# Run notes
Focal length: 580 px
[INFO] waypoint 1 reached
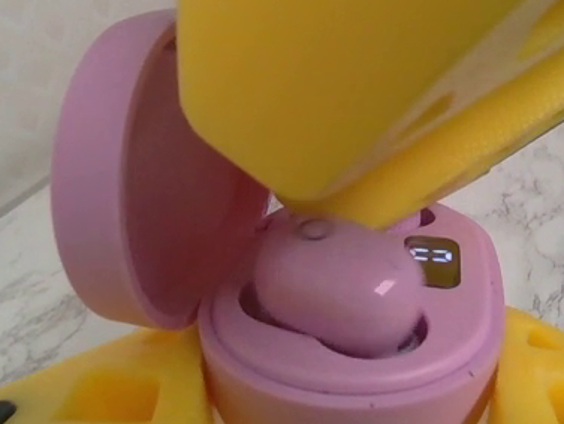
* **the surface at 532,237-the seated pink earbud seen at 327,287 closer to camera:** the seated pink earbud seen at 327,287
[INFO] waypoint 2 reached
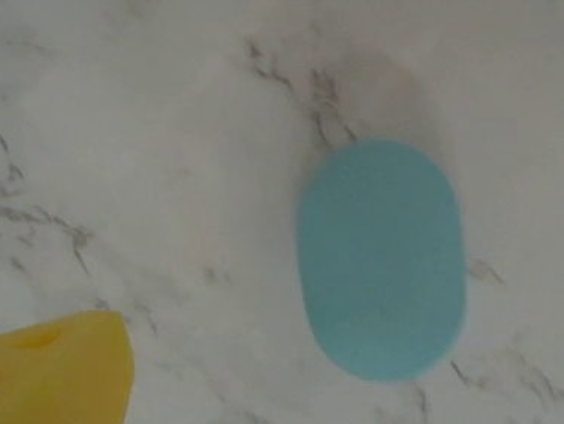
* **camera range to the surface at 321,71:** 6.3 in
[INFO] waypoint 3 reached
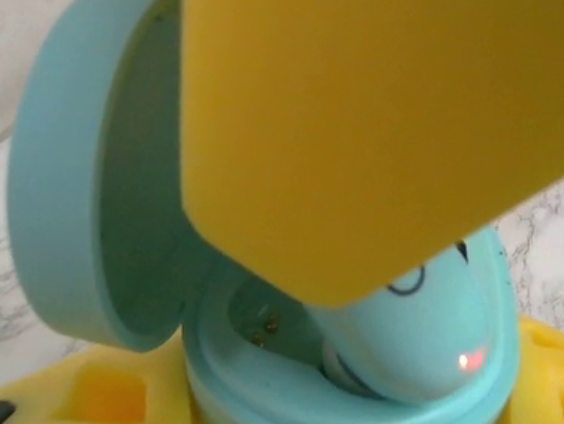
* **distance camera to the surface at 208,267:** 3.0 in
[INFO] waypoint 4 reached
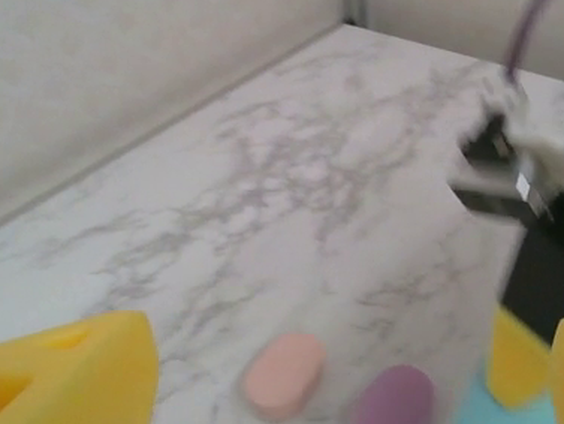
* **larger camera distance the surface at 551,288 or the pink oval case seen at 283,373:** the pink oval case seen at 283,373
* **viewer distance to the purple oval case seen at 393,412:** 14.1 in
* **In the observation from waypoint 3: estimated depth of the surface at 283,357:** 2.4 in
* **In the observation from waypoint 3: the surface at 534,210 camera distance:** 17.1 in
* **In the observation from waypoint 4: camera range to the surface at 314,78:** 28.9 in
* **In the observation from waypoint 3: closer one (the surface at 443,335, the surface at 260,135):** the surface at 260,135
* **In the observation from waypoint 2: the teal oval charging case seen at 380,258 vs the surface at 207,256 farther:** the surface at 207,256
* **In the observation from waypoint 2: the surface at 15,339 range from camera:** 3.5 in
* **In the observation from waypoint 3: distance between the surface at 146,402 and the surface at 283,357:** 0.6 in
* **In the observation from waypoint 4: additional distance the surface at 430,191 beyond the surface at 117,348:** 18.1 in
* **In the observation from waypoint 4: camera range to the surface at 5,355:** 3.0 in
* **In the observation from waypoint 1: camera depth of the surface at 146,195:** 3.1 in
